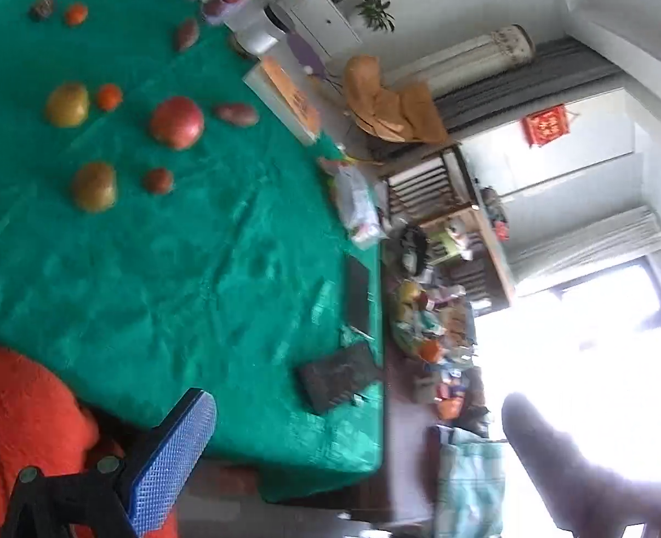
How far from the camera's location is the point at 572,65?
1.893 m

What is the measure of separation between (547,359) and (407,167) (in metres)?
2.194

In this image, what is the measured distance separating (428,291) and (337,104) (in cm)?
199.9

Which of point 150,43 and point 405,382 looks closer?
point 150,43

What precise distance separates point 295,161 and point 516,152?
250.0cm

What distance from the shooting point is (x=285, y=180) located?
2.006 feet

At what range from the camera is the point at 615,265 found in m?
2.503

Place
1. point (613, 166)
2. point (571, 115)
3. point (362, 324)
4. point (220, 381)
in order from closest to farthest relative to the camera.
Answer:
point (220, 381) → point (362, 324) → point (571, 115) → point (613, 166)

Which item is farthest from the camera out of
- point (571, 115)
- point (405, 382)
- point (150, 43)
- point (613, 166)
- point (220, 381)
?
point (613, 166)

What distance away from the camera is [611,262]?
2.403 metres

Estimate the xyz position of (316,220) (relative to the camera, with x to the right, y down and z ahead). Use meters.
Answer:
(-0.028, -0.094, 0.657)

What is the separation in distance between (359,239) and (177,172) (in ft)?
1.428

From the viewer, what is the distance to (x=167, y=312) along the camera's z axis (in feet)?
1.106

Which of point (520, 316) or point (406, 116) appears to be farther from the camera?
point (520, 316)

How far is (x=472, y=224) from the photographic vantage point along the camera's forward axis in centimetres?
258.8

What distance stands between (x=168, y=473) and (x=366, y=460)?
553 millimetres

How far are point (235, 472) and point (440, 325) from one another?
75.2 centimetres

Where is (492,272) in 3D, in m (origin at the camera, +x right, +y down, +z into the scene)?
(1.623, 0.018, 3.126)

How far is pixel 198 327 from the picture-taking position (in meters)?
0.364

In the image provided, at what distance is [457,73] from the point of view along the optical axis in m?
2.364

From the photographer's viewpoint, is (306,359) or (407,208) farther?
(407,208)

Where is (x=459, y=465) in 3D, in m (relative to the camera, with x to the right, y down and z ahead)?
(0.411, 0.633, 0.900)

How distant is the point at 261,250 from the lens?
49.9 cm
